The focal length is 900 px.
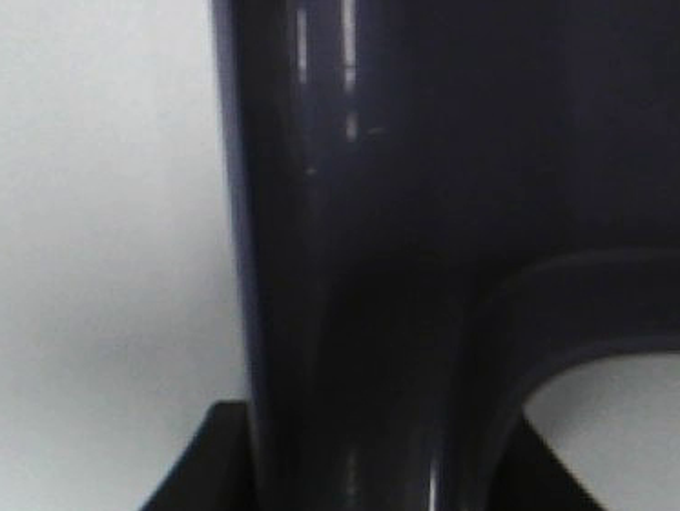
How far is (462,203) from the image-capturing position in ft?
0.42

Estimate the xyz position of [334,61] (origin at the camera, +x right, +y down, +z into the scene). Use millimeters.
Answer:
(-1, -27, 125)

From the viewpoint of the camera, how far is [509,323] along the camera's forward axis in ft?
0.44

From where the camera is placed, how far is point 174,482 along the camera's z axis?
0.10 metres

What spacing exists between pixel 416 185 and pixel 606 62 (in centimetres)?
3.1

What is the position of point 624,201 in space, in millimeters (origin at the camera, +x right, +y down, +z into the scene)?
(41, -8, 129)

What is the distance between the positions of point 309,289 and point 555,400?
4.1cm

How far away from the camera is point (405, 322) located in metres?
0.13

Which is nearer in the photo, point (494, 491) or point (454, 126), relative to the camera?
point (494, 491)

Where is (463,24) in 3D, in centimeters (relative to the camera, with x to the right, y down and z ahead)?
(1.7, -3.2, 12.2)

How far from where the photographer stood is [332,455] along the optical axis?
0.451ft

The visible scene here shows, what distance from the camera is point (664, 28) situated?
121 millimetres

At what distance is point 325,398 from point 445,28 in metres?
0.06

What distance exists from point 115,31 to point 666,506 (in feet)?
0.36

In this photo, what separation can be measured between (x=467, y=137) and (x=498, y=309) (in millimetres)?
26

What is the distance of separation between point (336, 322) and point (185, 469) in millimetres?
42

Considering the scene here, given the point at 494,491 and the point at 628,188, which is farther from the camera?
the point at 628,188

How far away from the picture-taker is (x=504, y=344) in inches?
5.30

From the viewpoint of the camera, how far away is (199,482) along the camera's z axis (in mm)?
96

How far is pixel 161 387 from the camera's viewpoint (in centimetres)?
14.3
